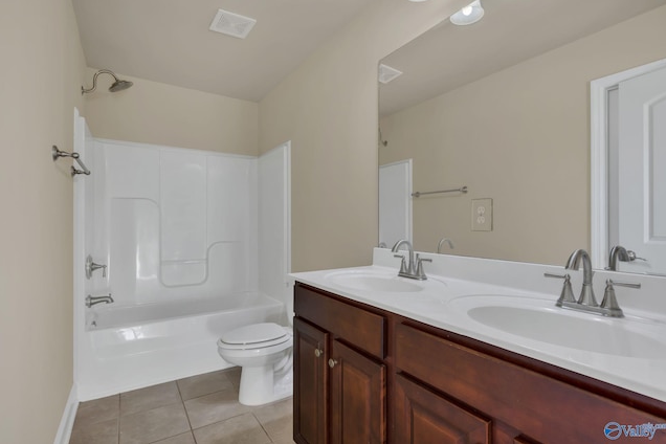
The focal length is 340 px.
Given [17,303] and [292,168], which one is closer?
[17,303]

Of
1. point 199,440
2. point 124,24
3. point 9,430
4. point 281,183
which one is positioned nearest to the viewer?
point 9,430

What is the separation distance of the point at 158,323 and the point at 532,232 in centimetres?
252

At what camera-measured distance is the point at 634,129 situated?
1.03 metres

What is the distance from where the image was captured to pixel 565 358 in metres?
0.65

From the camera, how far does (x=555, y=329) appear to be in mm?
1004

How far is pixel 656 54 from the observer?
1000 millimetres

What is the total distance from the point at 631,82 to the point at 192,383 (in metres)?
2.90

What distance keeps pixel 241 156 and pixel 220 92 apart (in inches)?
26.1

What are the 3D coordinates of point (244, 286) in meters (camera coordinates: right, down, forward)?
(-0.96, 0.69, 3.63)

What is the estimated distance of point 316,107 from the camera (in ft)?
8.22

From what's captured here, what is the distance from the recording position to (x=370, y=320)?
3.80 feet

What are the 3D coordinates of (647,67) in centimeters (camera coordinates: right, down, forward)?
(95, -47, 101)

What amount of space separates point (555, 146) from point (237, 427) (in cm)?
211

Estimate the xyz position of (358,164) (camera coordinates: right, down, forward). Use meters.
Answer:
(0.16, -0.36, 2.10)

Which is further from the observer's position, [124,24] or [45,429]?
[124,24]

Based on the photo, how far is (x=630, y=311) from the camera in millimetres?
981

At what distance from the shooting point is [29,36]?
1239mm

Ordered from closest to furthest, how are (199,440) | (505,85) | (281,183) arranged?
(505,85) → (199,440) → (281,183)

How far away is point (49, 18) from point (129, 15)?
0.75m

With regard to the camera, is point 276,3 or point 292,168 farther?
point 292,168

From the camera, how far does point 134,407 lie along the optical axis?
2.14 metres

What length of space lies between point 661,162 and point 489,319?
665 mm
